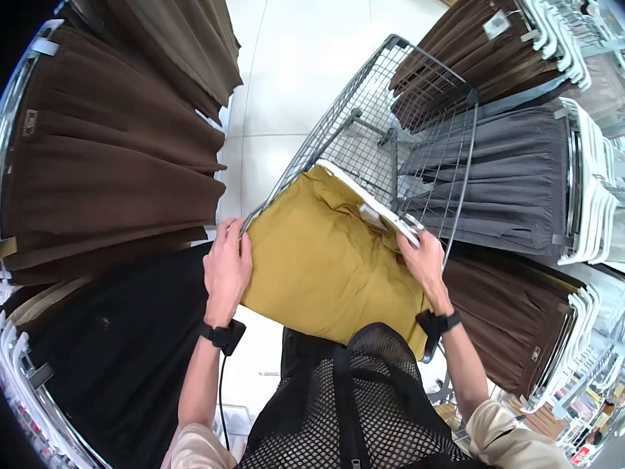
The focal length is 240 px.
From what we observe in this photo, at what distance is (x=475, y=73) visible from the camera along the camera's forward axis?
0.476 meters

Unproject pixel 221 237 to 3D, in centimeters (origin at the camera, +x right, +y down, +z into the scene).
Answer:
(-15.5, 0.5, 38.8)

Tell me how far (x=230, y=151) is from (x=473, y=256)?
125.6cm

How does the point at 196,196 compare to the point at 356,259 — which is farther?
the point at 196,196

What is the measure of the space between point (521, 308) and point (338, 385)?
20.72 inches

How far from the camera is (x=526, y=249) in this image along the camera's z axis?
0.371 metres

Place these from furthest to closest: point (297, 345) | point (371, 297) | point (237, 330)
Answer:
point (297, 345)
point (371, 297)
point (237, 330)

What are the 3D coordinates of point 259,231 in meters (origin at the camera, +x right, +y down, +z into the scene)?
(-0.100, -0.006, 0.444)

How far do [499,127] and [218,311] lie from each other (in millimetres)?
765

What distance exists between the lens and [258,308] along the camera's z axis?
39.5cm

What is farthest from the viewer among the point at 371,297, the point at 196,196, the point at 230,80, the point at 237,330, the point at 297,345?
the point at 230,80

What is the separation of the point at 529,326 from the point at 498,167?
0.430m

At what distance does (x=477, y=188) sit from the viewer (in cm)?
55.5

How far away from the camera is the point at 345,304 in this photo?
16.14 inches

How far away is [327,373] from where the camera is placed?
34.5cm

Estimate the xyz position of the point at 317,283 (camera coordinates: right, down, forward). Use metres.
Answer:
(0.007, 0.085, 0.414)

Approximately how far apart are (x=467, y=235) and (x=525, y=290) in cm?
23.7

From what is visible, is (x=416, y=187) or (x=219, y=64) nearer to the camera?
(x=219, y=64)

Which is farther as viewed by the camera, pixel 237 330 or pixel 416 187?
pixel 416 187

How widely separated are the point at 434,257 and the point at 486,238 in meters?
0.244

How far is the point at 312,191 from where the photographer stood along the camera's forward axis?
1.908ft

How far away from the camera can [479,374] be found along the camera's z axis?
0.294 metres

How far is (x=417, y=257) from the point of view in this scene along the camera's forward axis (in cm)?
41.5
